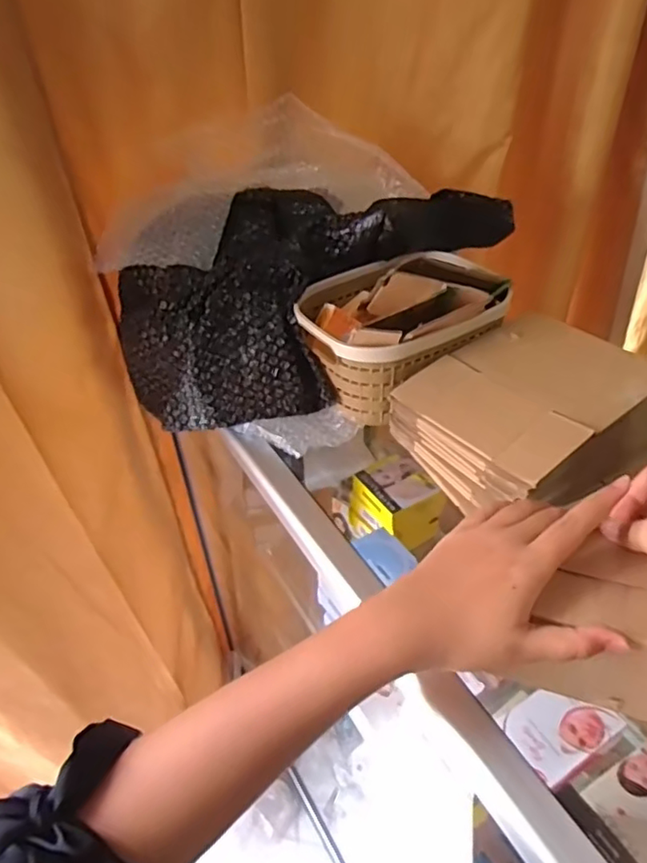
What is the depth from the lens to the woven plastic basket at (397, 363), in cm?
62.2
